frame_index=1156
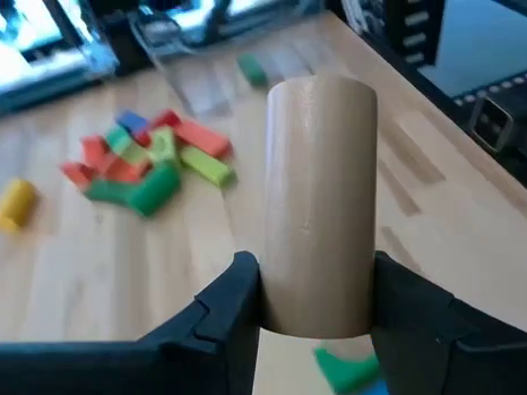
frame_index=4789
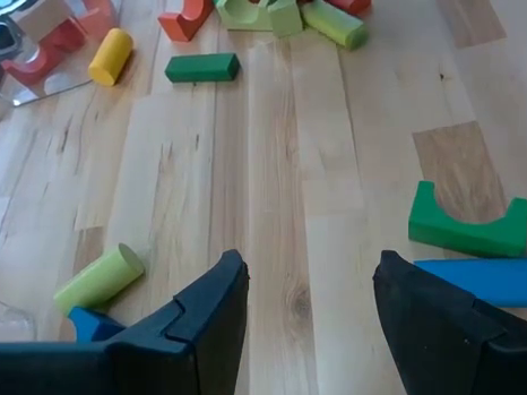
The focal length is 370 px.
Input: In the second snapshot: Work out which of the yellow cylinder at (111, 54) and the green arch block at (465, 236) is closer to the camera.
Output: The green arch block.
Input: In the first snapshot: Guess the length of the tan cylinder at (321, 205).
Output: 0.060 metres, roughly.
